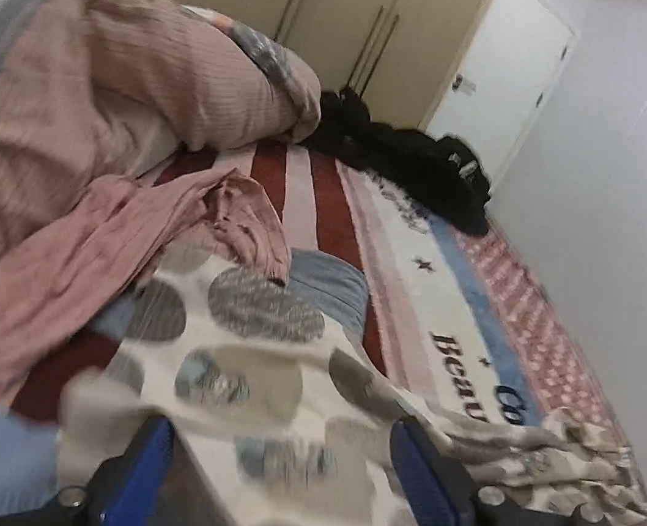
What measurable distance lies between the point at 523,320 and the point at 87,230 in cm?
77.6

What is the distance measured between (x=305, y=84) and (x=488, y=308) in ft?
2.007

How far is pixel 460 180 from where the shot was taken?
923mm

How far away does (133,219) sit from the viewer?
375 mm

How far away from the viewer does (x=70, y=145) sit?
1.039 ft

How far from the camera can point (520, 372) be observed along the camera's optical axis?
543 millimetres

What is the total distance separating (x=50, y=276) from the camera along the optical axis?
0.281m

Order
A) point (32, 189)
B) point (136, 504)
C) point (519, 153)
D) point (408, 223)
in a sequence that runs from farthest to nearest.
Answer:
1. point (519, 153)
2. point (408, 223)
3. point (32, 189)
4. point (136, 504)

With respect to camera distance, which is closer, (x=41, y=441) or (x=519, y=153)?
(x=41, y=441)

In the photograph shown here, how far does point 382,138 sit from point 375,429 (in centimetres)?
84.4

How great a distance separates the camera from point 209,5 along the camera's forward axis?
1413mm

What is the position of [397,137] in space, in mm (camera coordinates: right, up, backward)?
(206, 347, -982)

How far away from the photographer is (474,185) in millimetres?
985

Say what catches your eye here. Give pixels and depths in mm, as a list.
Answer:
- black garment [414,167]: 957 mm
- pink garment [114,271]: 325 mm
- bedspread [481,302]: 672 mm
- pants [261,363]: 327 mm

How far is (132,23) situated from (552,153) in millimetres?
2748

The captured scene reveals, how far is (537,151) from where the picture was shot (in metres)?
2.452

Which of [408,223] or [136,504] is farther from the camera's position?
[408,223]

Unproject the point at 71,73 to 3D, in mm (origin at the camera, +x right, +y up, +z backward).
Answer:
(-248, 212, -289)
